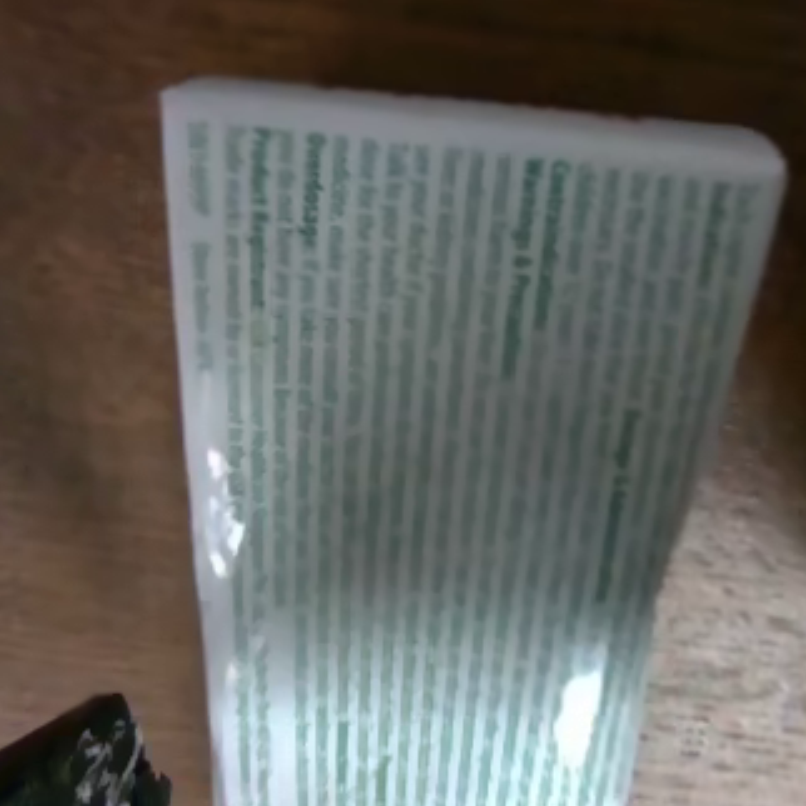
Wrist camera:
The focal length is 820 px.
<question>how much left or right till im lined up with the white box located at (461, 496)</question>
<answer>0.4 cm to the left, more or less.</answer>
